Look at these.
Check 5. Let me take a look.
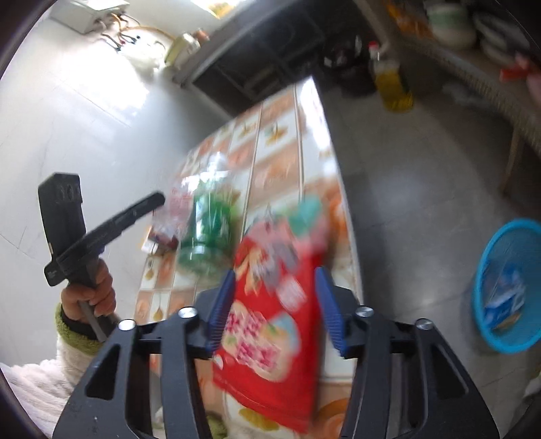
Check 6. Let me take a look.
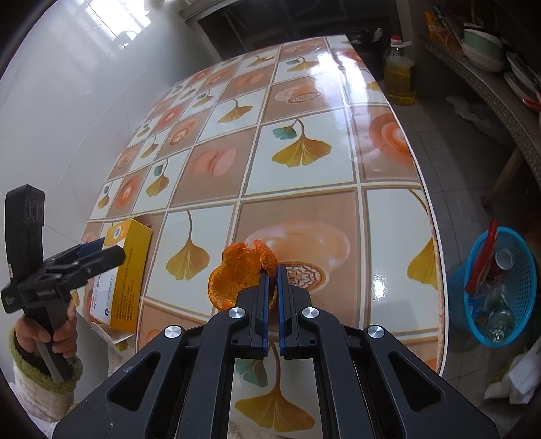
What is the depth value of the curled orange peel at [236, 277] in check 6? 0.118 m
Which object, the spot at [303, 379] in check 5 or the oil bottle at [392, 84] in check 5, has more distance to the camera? The oil bottle at [392, 84] in check 5
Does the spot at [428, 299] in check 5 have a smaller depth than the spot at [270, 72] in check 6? No
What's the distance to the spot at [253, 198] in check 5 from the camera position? 0.348 m
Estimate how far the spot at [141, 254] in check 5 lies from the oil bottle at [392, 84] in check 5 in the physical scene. 1.222 m
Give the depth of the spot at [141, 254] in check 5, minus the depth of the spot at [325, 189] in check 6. 0.415 m
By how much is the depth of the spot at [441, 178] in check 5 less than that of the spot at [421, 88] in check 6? 0.115 m
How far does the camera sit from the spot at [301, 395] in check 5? 0.137 m
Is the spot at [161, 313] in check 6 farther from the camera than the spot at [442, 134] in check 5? No
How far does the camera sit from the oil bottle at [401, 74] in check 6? 0.631 m
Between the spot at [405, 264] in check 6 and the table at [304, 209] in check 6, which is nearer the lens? The spot at [405, 264] in check 6
